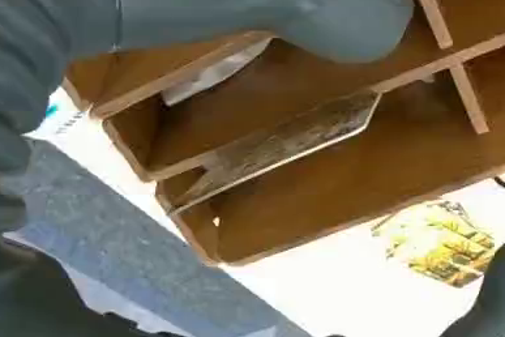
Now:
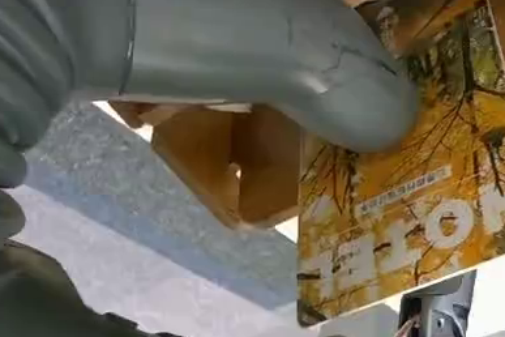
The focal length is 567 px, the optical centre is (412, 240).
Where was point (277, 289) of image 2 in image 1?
[222, 324]
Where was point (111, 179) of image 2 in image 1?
[61, 207]
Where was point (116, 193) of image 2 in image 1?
[65, 221]
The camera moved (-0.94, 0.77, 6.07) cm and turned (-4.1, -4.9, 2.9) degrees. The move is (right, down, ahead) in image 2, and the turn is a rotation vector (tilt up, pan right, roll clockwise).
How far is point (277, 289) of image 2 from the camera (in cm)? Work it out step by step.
In image 1: (222, 324)
Lens distortion: small
Corrected for the turn = (222, 324) rotated by (4.1, 4.9, -2.9) degrees = (279, 289)
Disparity in x = 279 − 277 = 2 px, too small to triangulate
Depth ≈ 196.6 cm
